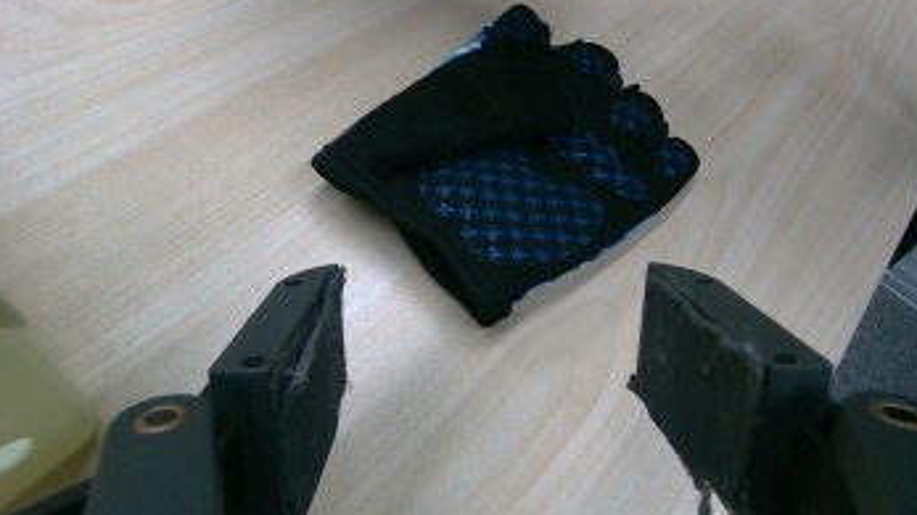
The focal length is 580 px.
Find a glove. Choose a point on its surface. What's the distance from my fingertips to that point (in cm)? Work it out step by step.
Where the fingertips would meet: at (498, 302), depth ≈ 11.4 cm
Glove: at (516, 162), depth ≈ 17.3 cm
Forward = object depth − fingertip depth = 17.3 − 11.4 = 5.9 cm
Right of the fingertips ≈ 1.1 cm
Down from the fingertips ≈ -3.8 cm
Straight-line distance = √(forward² + right² + down²) = √(5.9² + 1.1² + (-3.8)²) = 7.1 cm
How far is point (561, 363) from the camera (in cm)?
15.4
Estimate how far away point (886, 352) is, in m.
1.072
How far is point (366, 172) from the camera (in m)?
0.157
